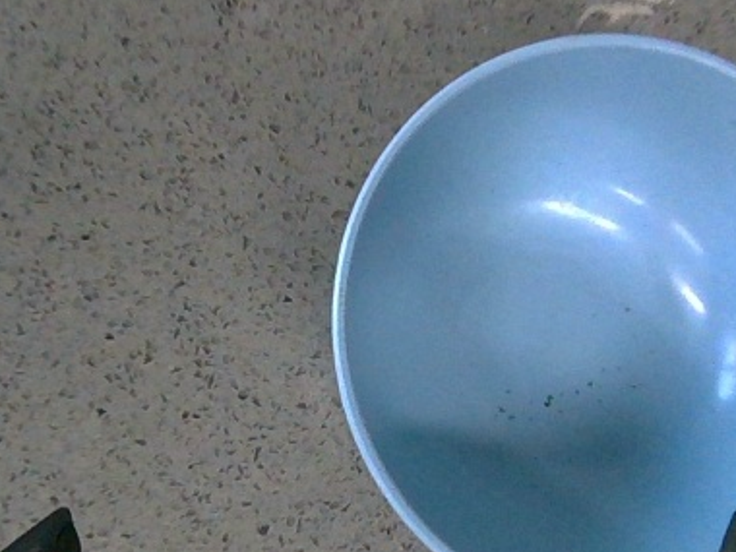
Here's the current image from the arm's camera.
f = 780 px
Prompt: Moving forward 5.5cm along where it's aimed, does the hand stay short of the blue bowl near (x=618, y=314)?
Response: yep

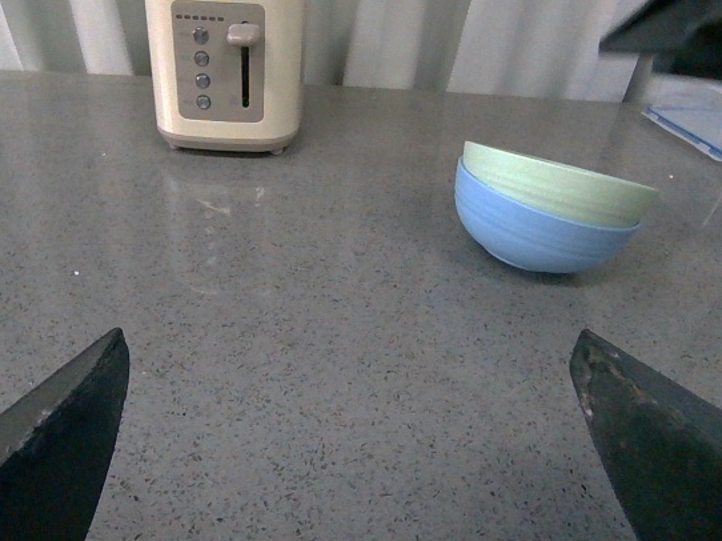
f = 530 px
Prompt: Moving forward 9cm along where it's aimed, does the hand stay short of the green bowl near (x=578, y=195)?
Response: yep

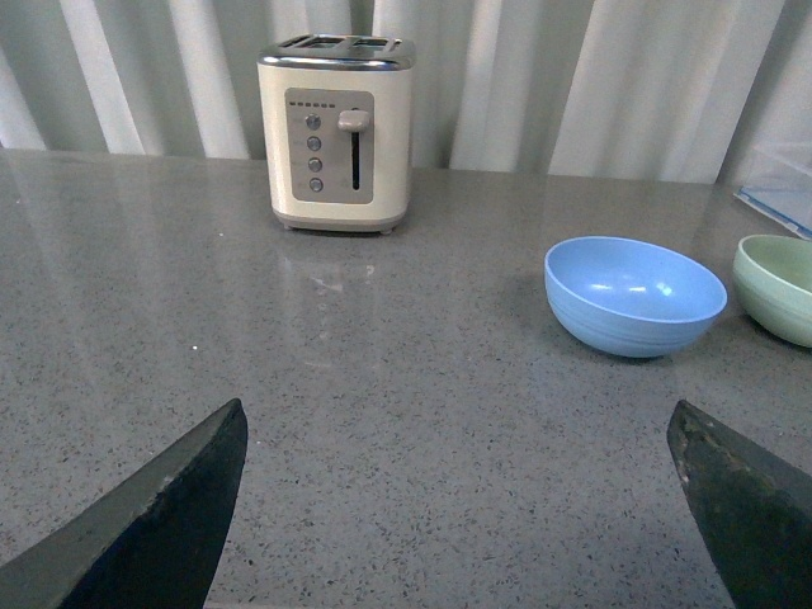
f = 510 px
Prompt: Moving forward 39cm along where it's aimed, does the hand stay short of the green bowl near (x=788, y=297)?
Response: nope

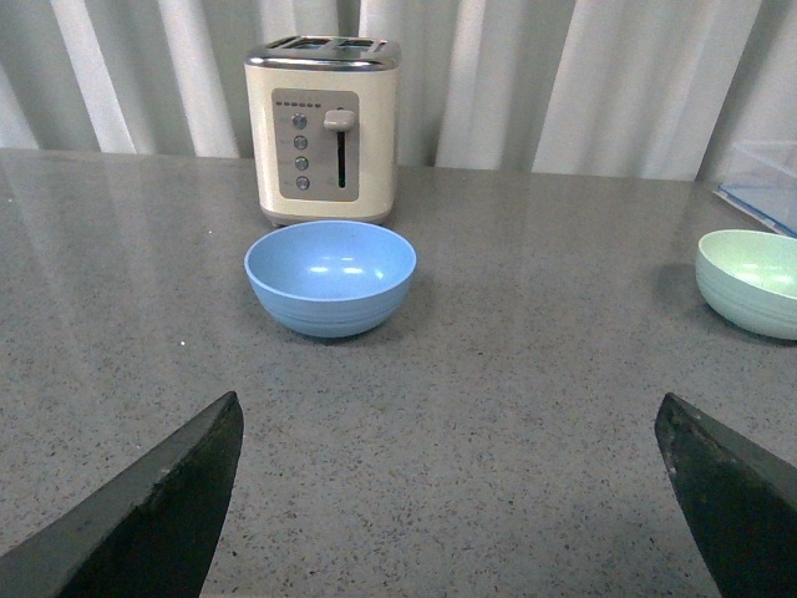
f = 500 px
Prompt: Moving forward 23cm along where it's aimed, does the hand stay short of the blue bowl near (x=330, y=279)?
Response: yep

